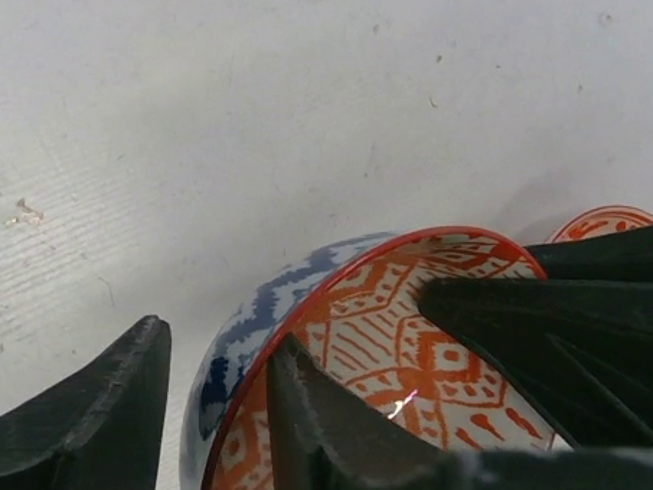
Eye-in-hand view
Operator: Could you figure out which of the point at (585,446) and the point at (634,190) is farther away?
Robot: the point at (634,190)
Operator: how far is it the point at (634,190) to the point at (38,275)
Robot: 39.7 cm
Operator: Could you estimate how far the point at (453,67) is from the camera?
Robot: 41.7 cm
